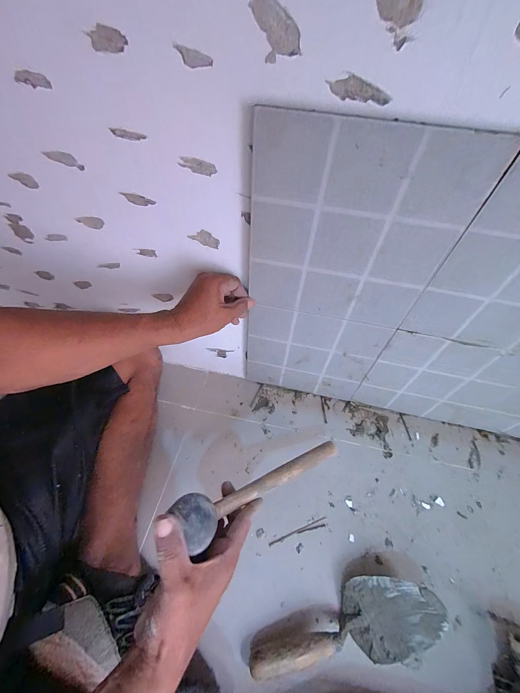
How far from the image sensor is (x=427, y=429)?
575 mm

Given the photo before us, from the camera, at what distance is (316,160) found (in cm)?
27.3

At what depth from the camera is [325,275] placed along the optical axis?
373mm

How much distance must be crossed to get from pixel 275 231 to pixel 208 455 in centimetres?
43.8

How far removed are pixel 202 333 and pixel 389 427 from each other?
46.7 cm

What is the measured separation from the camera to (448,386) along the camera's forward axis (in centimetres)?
49.2

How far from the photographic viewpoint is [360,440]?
0.56 m

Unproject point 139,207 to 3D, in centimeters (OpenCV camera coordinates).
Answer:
(-17.5, -20.2, 37.2)

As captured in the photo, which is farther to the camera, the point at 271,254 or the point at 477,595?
the point at 477,595

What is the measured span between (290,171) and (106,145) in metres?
0.23

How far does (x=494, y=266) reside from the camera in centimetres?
31.3

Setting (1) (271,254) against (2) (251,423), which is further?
(2) (251,423)

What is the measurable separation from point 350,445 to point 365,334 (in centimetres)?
25.5

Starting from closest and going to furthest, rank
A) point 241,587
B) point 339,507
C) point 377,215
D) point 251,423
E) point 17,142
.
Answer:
1. point 377,215
2. point 17,142
3. point 241,587
4. point 339,507
5. point 251,423

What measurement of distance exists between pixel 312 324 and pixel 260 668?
0.48m

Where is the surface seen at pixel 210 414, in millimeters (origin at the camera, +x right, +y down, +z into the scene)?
(-113, 154, 582)

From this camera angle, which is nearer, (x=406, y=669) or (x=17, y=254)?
(x=406, y=669)

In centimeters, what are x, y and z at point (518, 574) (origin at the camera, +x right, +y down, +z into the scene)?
(42.8, 37.8, 42.5)

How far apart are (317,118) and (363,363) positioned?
38.5 cm

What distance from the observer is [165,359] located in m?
0.65

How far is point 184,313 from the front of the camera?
36.8 centimetres

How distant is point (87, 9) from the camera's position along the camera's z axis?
0.24 m

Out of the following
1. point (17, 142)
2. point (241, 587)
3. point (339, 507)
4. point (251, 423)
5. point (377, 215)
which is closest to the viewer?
point (377, 215)
